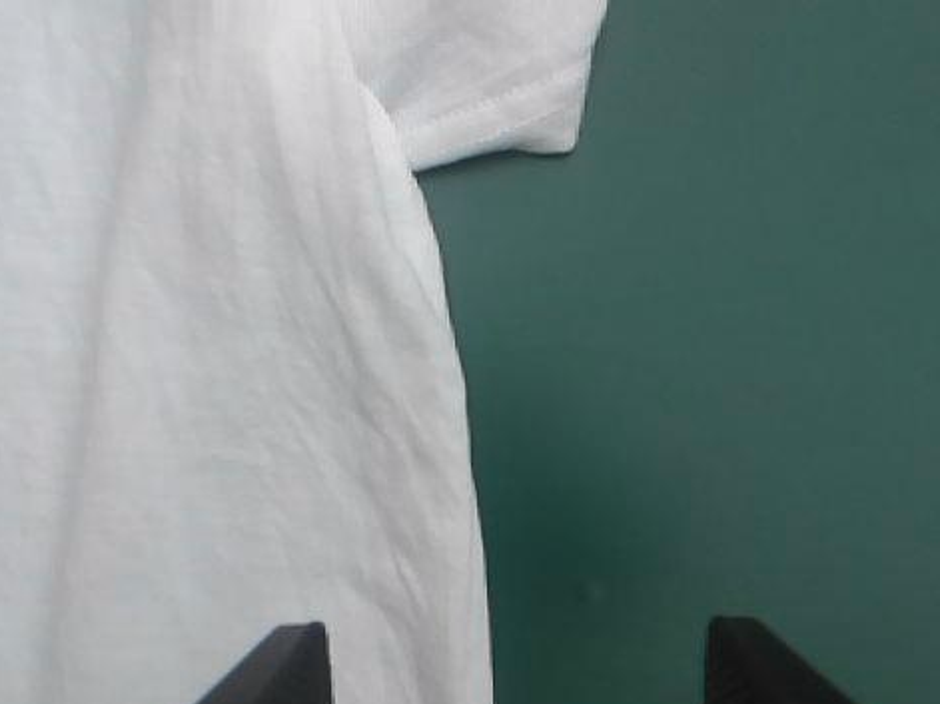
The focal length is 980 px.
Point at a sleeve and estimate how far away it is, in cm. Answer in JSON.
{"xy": [473, 78], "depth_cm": 22.5}
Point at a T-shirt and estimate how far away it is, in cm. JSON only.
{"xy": [164, 429], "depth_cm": 22.6}
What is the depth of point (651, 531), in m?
0.232
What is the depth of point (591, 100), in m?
0.234
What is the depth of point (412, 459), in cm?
22.9
